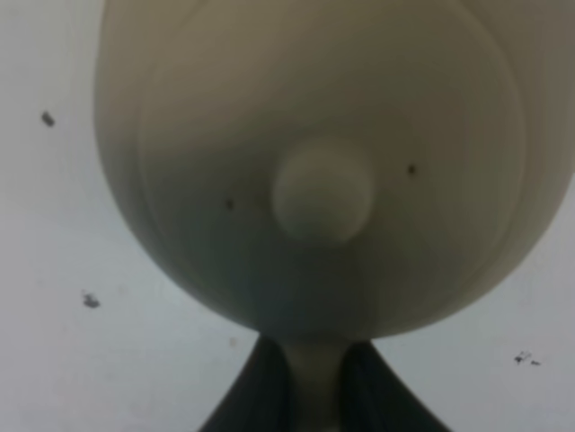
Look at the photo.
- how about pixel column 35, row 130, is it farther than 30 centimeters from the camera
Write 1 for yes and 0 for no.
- 0
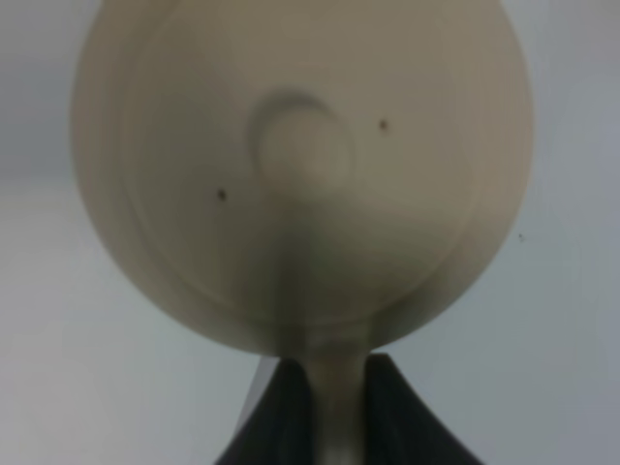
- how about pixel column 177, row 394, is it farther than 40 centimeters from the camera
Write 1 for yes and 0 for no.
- 0
